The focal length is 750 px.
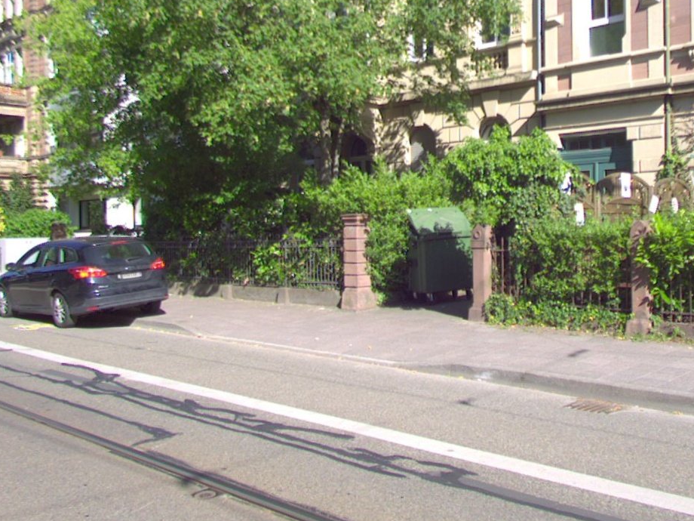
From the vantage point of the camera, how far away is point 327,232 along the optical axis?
14.1m

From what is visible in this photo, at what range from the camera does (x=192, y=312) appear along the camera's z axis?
1526cm

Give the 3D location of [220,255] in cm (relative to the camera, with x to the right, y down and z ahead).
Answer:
(-271, -11, 1680)

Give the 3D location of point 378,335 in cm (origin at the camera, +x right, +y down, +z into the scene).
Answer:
(50, 109, 1139)

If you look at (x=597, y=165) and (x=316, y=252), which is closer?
(x=316, y=252)

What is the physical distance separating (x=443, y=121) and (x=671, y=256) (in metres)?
11.1

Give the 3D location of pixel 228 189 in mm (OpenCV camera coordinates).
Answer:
(-2524, -1506, 16644)

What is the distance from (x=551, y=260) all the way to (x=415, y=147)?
35.0 ft

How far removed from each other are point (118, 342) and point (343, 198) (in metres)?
4.40

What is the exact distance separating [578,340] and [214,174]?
1086 centimetres

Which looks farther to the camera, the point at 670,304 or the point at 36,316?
the point at 36,316

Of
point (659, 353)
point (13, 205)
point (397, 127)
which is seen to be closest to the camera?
point (659, 353)

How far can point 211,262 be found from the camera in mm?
18704

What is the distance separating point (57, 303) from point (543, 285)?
26.6 ft

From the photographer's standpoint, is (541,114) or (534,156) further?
(541,114)

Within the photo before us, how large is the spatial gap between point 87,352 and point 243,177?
640cm

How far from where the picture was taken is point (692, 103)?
1456 cm

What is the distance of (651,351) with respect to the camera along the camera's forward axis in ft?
28.4

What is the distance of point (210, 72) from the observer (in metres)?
15.5

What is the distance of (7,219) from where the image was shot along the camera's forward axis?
117ft

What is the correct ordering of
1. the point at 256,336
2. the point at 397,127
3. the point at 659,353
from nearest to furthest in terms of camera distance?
the point at 659,353 → the point at 256,336 → the point at 397,127

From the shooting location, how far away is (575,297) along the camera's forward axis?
1028 centimetres

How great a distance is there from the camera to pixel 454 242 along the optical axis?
13.6m
